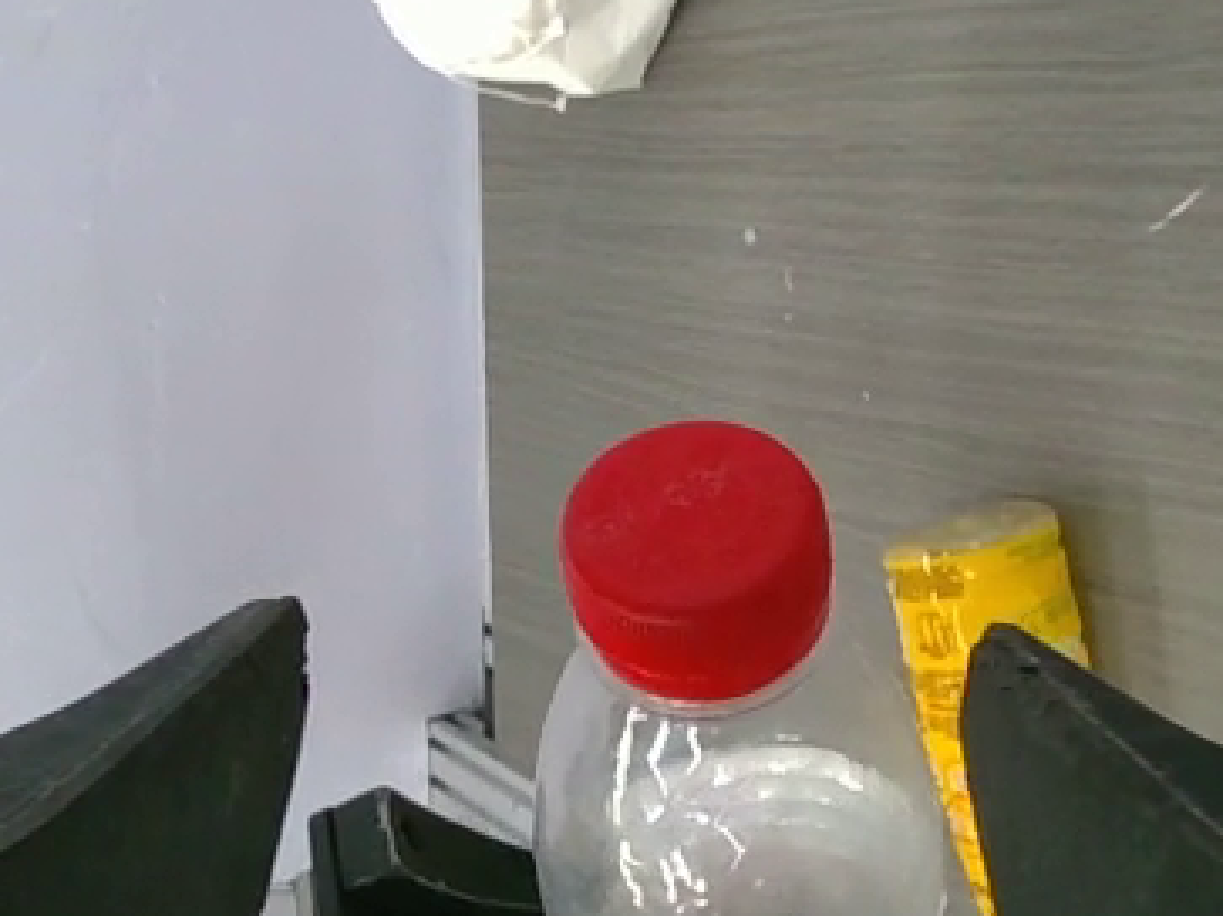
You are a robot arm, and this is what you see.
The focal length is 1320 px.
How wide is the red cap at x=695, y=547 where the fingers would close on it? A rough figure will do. Edge to edge, the red cap at x=695, y=547 spans 3 centimeters.
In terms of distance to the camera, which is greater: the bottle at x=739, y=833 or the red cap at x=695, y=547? Between the bottle at x=739, y=833 and the red cap at x=695, y=547, the greater distance from the camera belongs to the bottle.
